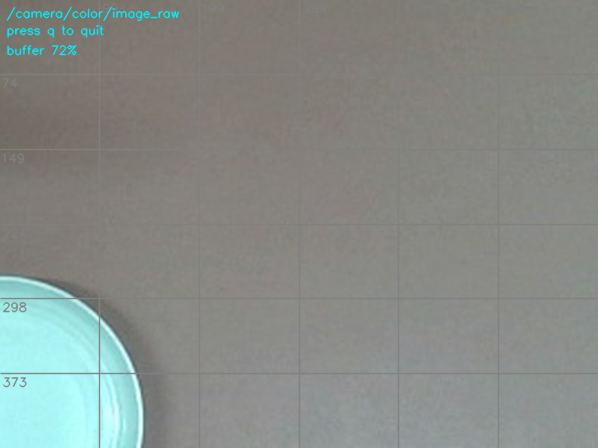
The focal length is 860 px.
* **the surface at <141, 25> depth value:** 0.646 metres
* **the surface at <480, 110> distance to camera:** 0.685 metres
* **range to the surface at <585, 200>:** 0.687 metres
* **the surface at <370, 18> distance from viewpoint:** 0.682 metres
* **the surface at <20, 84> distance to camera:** 0.620 metres
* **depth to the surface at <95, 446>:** 0.575 metres
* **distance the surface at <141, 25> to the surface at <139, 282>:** 0.198 metres
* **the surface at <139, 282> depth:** 0.610 metres
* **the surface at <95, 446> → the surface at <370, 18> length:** 0.386 metres
